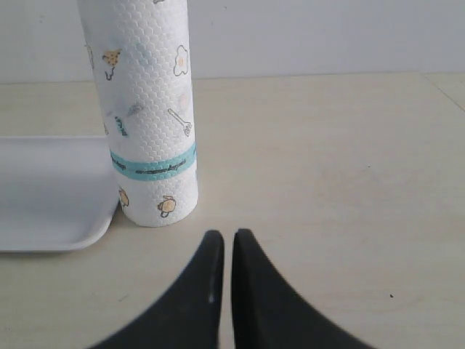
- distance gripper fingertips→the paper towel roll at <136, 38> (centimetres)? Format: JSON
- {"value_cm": 19.9}
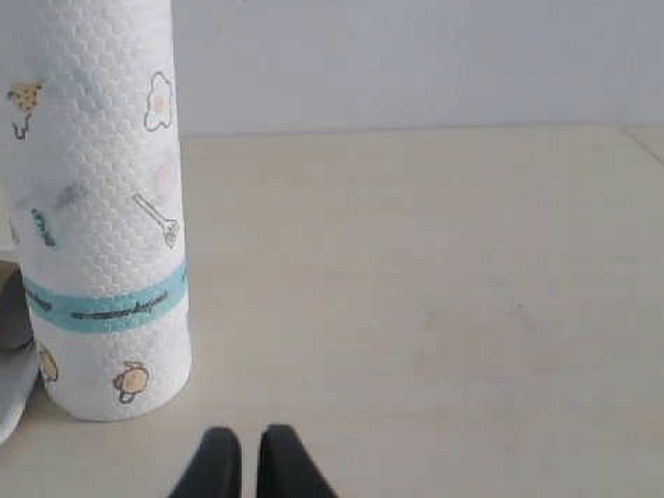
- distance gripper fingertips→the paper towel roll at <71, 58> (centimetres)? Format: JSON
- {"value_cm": 19.9}
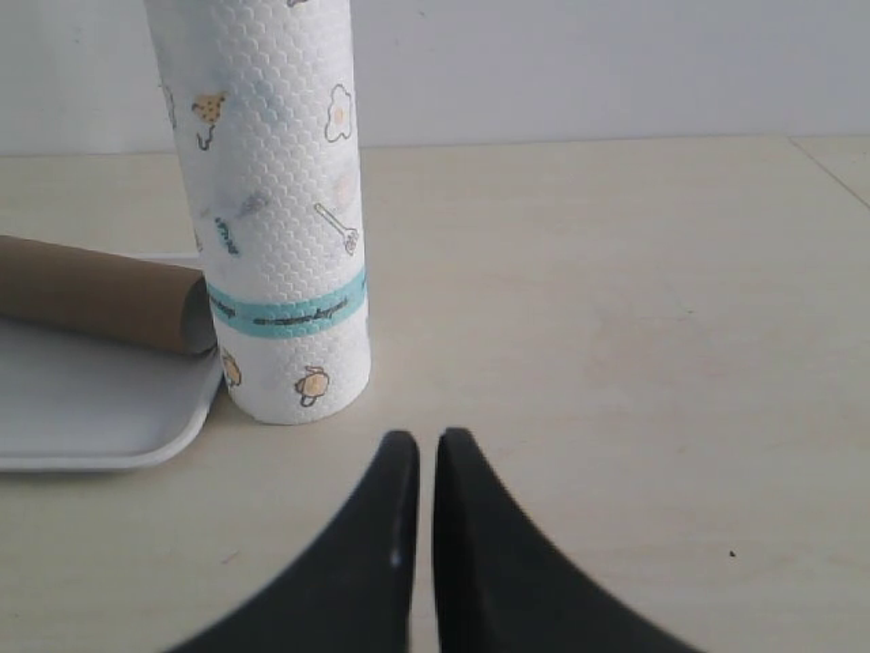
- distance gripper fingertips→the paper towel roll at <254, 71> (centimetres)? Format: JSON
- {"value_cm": 19.9}
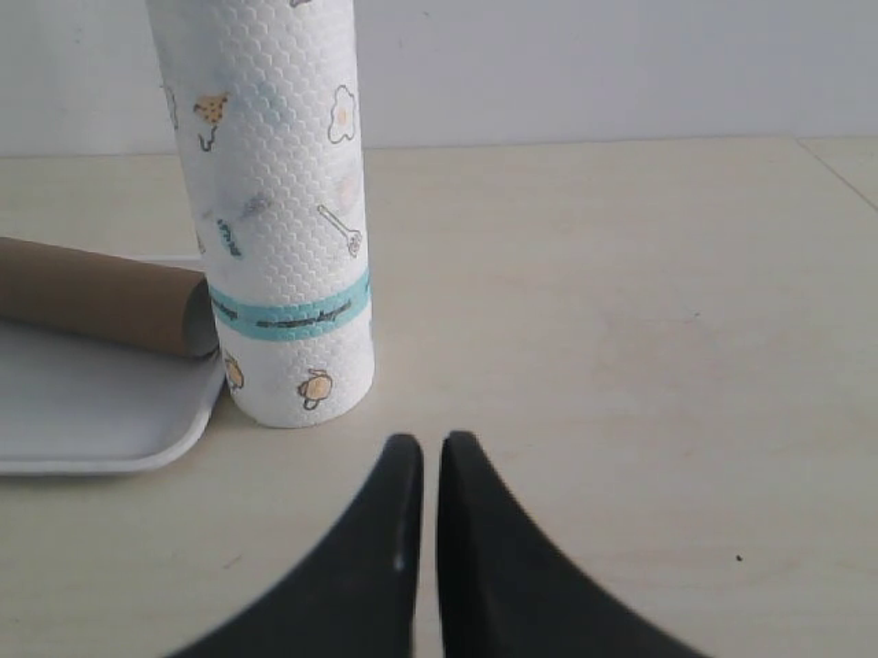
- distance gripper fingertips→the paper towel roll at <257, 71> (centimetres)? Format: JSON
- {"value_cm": 19.9}
